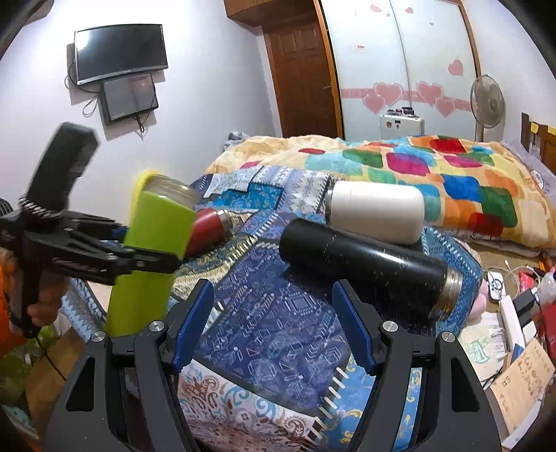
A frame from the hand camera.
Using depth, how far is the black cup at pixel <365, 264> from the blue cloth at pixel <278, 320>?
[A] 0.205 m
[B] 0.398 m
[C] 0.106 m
[C]
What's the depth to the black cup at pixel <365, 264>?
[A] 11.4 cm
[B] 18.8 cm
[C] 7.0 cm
[B]
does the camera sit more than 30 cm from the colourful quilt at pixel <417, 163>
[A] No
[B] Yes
[B]
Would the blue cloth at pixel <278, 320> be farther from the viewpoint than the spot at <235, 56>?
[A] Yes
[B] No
[B]
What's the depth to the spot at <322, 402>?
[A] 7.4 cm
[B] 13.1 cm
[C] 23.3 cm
[B]
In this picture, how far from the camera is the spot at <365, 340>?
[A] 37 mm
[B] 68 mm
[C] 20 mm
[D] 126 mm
[B]
